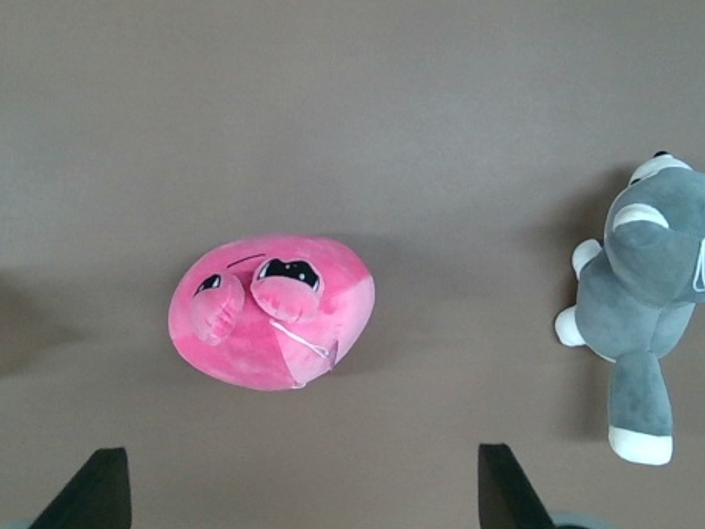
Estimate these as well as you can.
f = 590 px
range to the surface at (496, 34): 60 cm
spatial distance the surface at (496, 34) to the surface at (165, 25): 34 cm
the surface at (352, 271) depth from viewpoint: 54 cm
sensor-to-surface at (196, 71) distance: 60 cm
